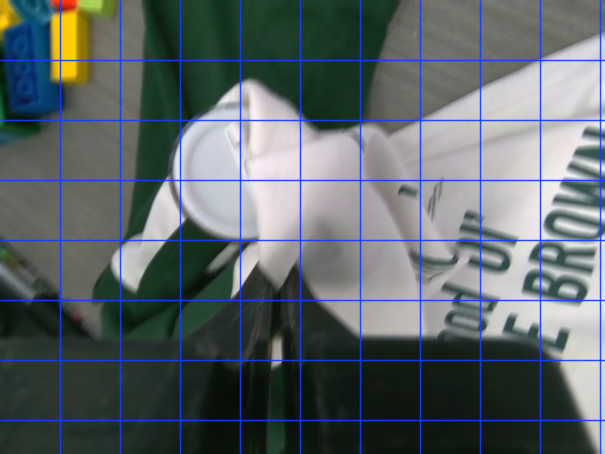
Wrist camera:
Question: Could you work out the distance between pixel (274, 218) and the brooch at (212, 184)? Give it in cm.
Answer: 2.5 centimeters

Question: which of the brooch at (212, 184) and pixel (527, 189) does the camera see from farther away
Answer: pixel (527, 189)

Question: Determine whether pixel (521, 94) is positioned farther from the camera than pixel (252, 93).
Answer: yes

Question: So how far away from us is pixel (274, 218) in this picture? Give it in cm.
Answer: 12.1 centimeters

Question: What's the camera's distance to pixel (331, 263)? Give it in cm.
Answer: 14.2 centimeters

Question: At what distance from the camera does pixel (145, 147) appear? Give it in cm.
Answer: 28.3 centimeters

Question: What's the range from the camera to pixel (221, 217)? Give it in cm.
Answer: 13.1 centimeters

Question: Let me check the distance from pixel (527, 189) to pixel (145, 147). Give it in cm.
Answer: 24.0 centimeters

